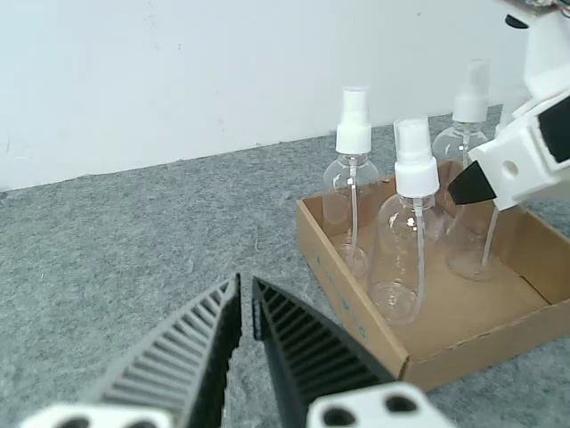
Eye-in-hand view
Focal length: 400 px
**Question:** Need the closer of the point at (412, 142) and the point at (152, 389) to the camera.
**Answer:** the point at (152, 389)

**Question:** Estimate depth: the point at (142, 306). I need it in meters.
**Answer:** approximately 0.292 m

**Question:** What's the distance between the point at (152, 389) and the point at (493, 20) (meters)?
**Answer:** approximately 0.526 m

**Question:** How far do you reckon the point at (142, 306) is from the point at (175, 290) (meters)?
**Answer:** approximately 0.025 m

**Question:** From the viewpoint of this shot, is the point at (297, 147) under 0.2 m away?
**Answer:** no

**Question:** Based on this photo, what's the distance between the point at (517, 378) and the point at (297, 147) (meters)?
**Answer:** approximately 0.287 m

